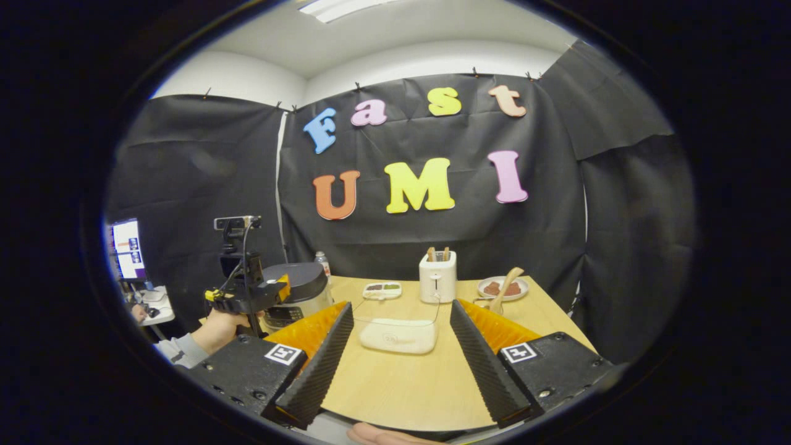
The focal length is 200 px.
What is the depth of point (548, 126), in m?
0.77
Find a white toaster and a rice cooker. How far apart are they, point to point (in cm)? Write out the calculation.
White toaster: at (437, 271), depth ≈ 63.6 cm
Rice cooker: at (309, 298), depth ≈ 42.1 cm
Offset across the image ≈ 34.8 cm
Depth offset = 63.6 − 42.1 = 21.5 cm
Straight-line distance = √(offset across the image² + depth offset²) = √(34.8² + 21.5²) = 40.9 cm
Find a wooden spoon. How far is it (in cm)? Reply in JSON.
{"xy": [495, 306], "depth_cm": 41.4}
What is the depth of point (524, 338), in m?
0.08
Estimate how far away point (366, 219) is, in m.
1.08
